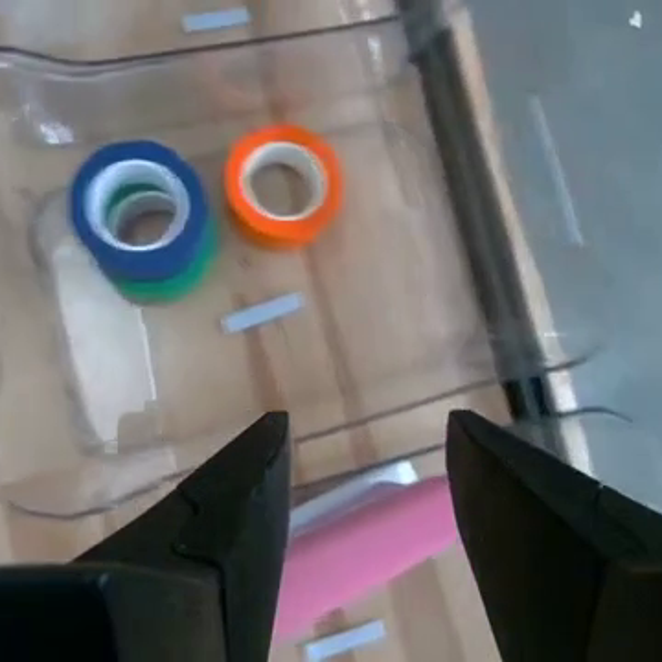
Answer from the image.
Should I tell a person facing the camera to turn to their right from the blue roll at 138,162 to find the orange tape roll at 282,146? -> No
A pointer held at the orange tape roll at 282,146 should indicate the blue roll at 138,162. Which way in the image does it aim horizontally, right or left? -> Left
